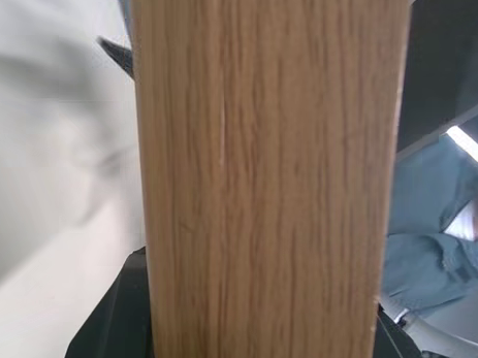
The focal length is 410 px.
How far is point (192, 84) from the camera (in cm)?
4.9
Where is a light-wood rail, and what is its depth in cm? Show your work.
Pixel: (262, 217)
Opposite edges: (147, 216), (387, 216)
Size in the image = 387 − 147 = 240 px
Physical size ≈ 3.1 cm
Distance from the camera = focal length × physical size ÷ size in the image = 410 × 3.1 ÷ 240 = 5.3 cm
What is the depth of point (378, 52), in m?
0.05
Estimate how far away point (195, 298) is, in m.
0.05
